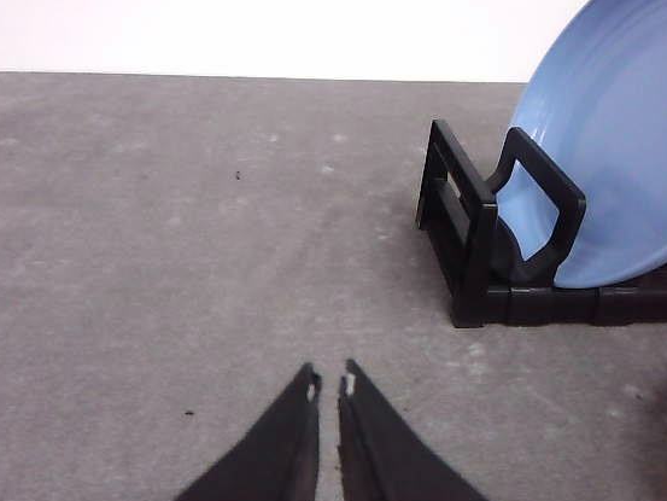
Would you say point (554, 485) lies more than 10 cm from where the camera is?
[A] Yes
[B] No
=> [A]
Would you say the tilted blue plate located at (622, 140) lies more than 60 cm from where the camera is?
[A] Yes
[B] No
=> [B]
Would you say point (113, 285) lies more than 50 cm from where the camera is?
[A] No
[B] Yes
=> [A]
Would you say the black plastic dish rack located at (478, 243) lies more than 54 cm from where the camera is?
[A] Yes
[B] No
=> [B]
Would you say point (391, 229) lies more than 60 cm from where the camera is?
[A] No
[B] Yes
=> [A]
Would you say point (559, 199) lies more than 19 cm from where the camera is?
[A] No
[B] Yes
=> [B]
